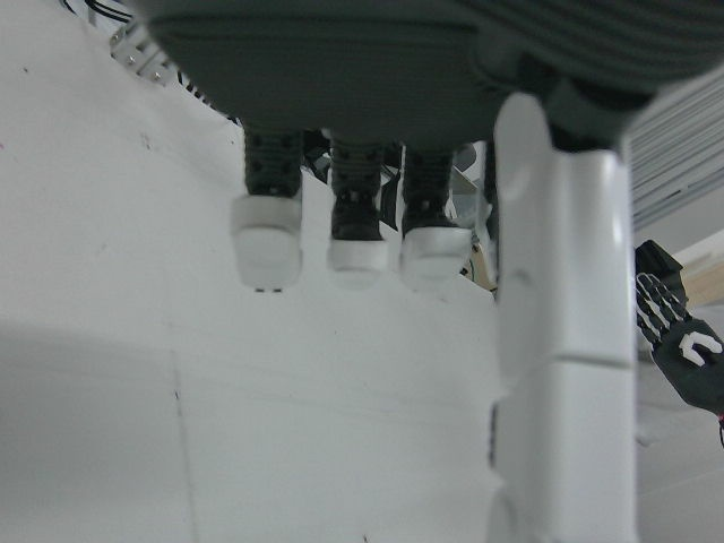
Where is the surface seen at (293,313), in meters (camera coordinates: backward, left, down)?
(-0.610, 0.082, 0.052)

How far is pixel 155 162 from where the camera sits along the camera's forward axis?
53.6 cm

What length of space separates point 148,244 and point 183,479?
0.675 feet

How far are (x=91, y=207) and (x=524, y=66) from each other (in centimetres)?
44.0

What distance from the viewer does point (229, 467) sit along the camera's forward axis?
1.381 feet

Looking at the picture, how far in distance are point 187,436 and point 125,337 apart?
8.9cm

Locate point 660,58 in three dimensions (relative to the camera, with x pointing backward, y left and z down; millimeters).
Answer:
(-64, -36, -26)

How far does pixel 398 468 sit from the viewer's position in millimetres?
629

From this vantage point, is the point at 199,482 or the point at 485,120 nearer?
the point at 485,120

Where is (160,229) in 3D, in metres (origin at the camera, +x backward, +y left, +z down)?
(-0.493, 0.192, -0.038)

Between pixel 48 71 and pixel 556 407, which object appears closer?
pixel 556 407

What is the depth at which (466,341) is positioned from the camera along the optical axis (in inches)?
43.35

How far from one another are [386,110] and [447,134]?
13mm

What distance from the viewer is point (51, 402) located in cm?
33.0

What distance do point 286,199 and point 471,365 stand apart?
959mm

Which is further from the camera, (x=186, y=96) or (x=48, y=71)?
(x=186, y=96)

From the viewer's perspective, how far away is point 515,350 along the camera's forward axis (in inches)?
3.15

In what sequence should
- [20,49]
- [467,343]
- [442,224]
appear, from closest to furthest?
1. [442,224]
2. [20,49]
3. [467,343]

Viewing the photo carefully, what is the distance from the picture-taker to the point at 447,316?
1.07m

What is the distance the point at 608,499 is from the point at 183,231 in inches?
19.75

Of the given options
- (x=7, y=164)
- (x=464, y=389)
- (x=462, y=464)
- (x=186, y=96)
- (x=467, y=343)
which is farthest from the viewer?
(x=467, y=343)

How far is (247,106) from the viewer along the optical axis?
0.307 feet

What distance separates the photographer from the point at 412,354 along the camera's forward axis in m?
0.83
